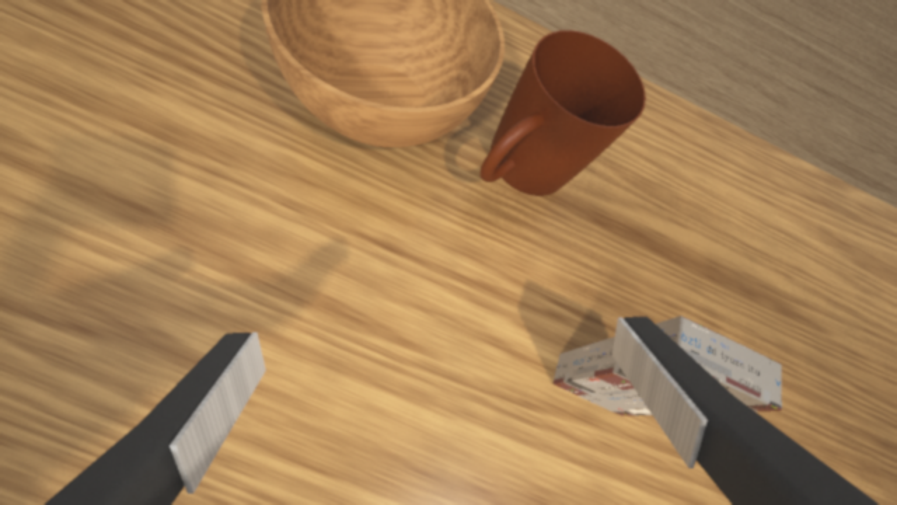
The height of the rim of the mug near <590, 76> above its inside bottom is 4 in.
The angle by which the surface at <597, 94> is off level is 88°.
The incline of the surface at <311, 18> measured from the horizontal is 64°.
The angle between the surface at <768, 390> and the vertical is 90°.
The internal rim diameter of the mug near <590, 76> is 3 in.
